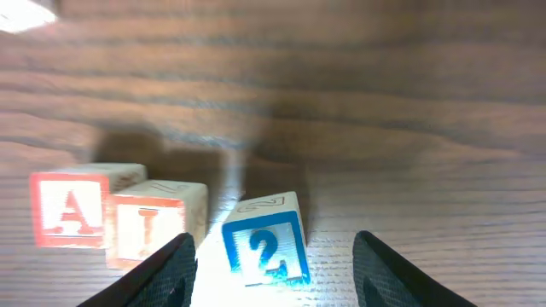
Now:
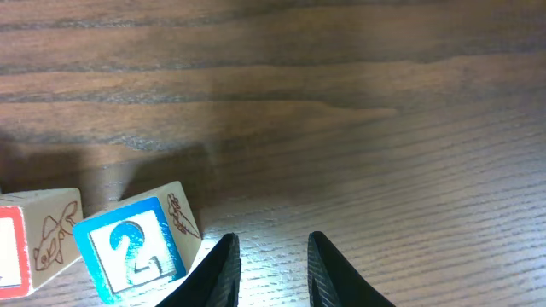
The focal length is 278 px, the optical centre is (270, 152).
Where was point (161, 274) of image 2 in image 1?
[287, 277]
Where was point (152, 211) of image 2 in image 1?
[289, 224]
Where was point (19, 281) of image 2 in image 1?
hidden
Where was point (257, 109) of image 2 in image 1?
[376, 135]
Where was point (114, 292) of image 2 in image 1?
[247, 285]
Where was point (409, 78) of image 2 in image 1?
[541, 123]
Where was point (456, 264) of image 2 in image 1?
out of view
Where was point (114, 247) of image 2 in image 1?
[253, 248]
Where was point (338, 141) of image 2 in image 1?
[451, 176]
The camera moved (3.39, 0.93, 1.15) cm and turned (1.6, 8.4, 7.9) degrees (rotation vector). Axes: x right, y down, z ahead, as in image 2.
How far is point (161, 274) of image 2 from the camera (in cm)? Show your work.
In image 1: (287, 277)
Lens distortion: small
Without the rotation = (287, 277) rotated by (-1.6, -8.4, -7.9) degrees = (264, 285)
Parallax in x = 264 − 161 = 103 px
Pixels from centre = 264 − 270 = -6 px
Depth = (focal length × move right − pixels from centre × move ahead) ÷ parallax = (278 × 3.39 − (-6) × 1.15) ÷ 103 = (942.42 − (-6.9)) ÷ 103 = 949.32 ÷ 103 = 9.2 cm
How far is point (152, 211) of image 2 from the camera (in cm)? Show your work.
In image 1: (289, 224)
Lens distortion: small
Without the rotation = (289, 224) rotated by (-1.6, -8.4, -7.9) degrees = (259, 232)
Parallax in x = 259 − 152 = 107 px
Pixels from centre = 259 − 270 = -11 px
Depth = (focal length × move right − pixels from centre × move ahead) ÷ parallax = (278 × 3.39 − (-11) × 1.15) ÷ 107 = (942.42 − (-12.65)) ÷ 107 = 955.07 ÷ 107 = 8.9 cm
